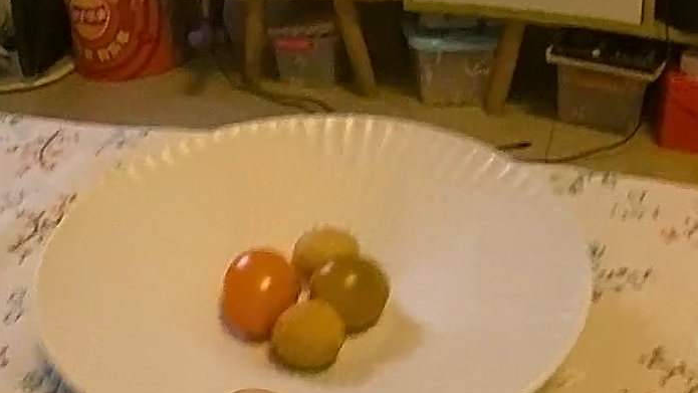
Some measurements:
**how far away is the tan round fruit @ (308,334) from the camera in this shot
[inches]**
~10.7 inches

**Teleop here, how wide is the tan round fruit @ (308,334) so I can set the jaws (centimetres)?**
~2.5 centimetres

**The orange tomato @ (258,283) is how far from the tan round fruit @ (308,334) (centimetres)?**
~3.0 centimetres

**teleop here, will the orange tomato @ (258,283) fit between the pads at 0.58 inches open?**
no

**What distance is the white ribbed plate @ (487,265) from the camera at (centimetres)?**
~29.0 centimetres

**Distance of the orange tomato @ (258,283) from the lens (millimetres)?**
~287 millimetres

